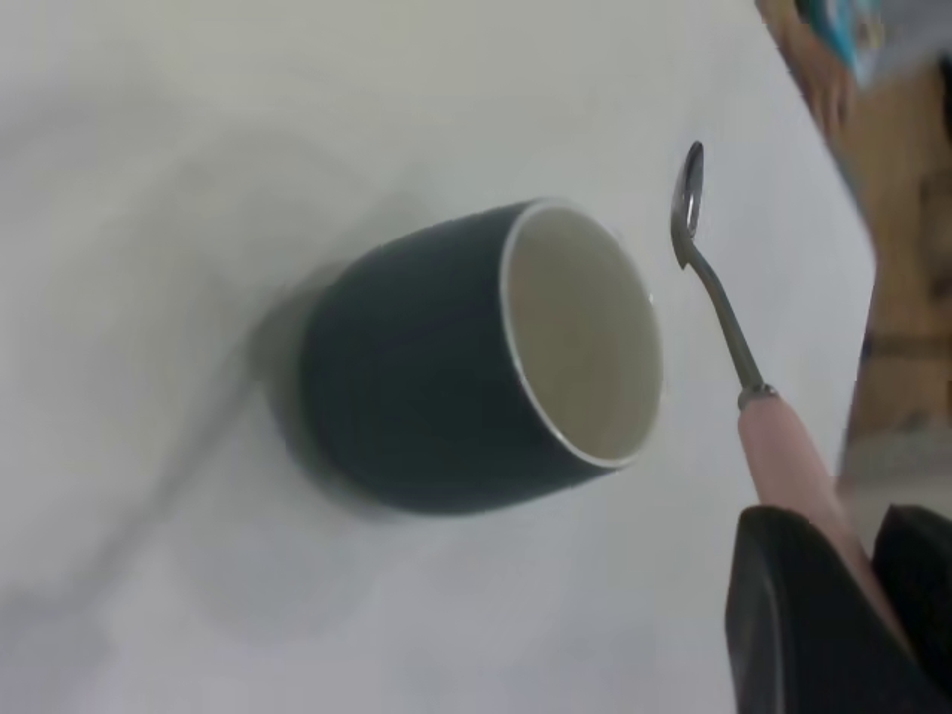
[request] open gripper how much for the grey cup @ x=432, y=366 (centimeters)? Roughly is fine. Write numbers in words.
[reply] Twelve centimetres.
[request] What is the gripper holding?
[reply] A spoon with a pink handle.
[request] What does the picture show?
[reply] A dark cup with a pale inside stands on a white marbled surface, with a pink-handled spoon held by a black gripper beside it.
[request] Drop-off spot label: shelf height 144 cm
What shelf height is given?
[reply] The shelf height given is 144 cm.
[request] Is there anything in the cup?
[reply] No, the cup looks empty.
